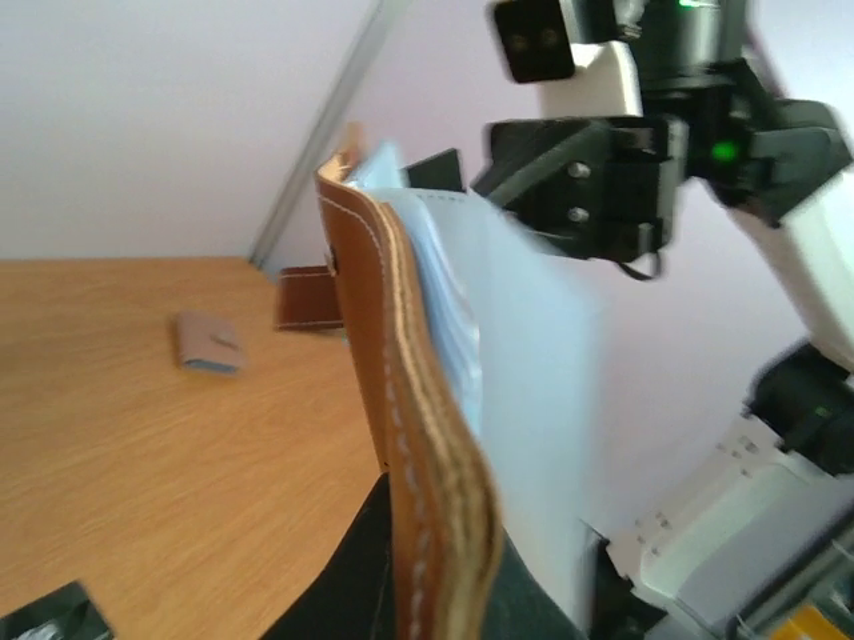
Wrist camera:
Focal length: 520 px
Suppose I mirror this picture across its vertical axis. Would the black card at <63, 614> then appear on the left or right?

Right.

Between saying the black card at <63, 614> is on the photo's right and saying it is on the photo's left, which is accurate, the second or the first?

The second.

